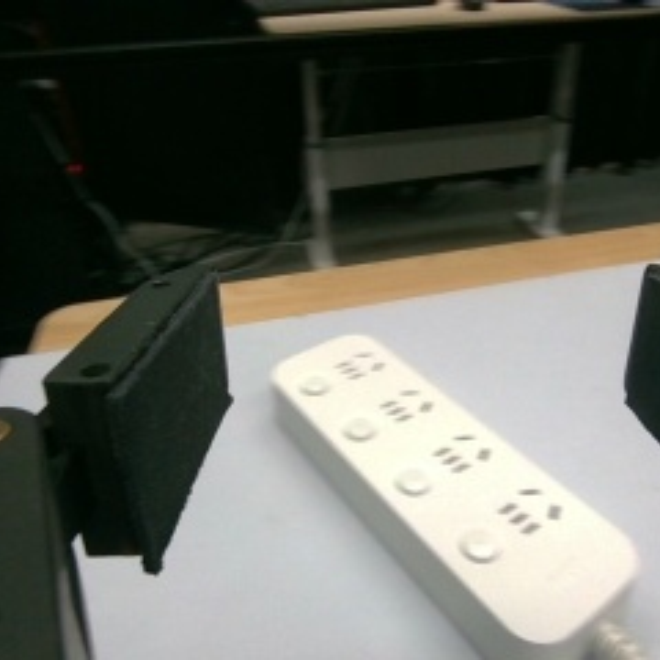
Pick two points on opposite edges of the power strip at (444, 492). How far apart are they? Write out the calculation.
Real size ≈ 7.5 cm
Edge pixels: (395, 556), (491, 432)
Size in the image = √((491 − 395)² + (556 − 432)²) = 157 px
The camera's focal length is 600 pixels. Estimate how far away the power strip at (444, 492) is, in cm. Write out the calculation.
Distance from the camera = focal length × real size ÷ size in the image = 600 × 7.5 ÷ 157 = 28.7 cm
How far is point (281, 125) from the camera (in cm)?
210.1
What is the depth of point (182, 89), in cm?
194.9
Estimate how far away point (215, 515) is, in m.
0.30
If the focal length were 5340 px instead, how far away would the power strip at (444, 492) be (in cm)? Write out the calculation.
Distance from the camera = focal length × real size ÷ size in the image = 5340 × 7.5 ÷ 157 = 255.1 cm
